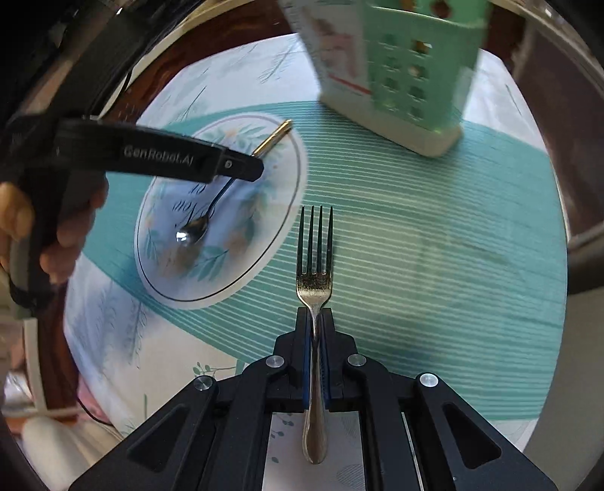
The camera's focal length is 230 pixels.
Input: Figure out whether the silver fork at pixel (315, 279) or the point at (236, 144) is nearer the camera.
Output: the silver fork at pixel (315, 279)
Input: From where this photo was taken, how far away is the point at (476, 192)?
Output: 10.2 cm
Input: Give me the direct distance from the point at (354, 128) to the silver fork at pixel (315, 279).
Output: 9.8 cm
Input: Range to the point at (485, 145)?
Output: 10.6 cm
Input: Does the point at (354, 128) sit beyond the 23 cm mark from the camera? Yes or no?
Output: no
